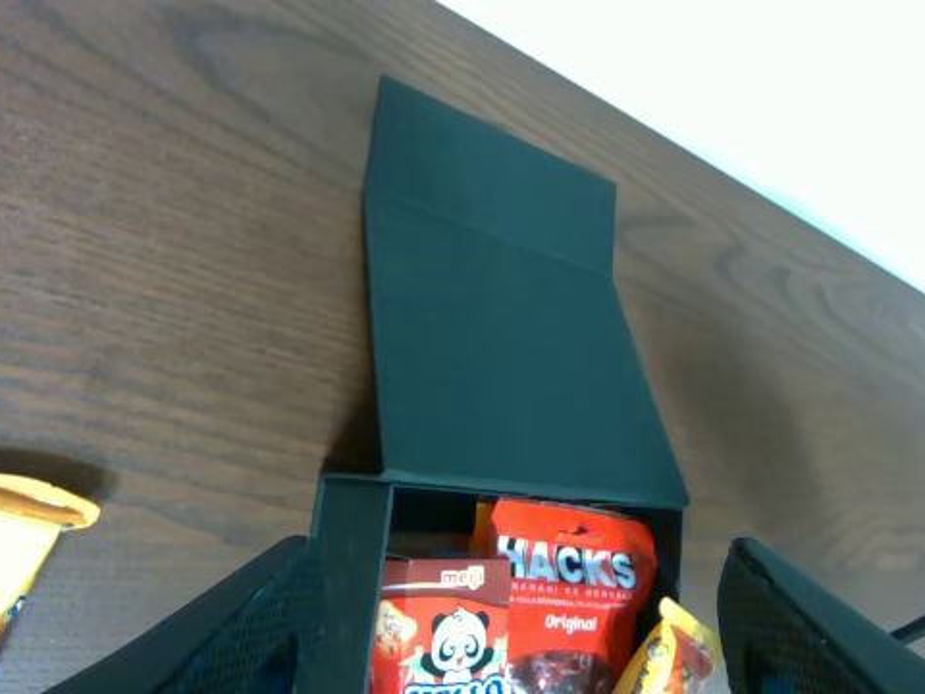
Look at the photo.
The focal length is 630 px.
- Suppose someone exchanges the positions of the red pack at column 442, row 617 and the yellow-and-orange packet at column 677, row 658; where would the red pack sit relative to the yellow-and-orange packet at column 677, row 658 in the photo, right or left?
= right
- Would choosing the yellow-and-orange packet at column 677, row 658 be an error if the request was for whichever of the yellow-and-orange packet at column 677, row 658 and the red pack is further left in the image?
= yes
